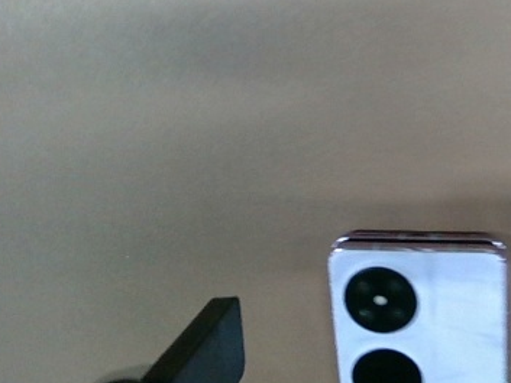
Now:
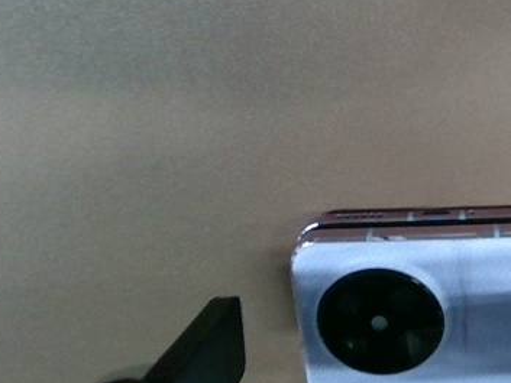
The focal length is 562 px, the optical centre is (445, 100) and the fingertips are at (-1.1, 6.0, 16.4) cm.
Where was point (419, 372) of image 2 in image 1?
[404, 334]
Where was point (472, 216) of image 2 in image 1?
[439, 237]
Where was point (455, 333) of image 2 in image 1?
[426, 310]
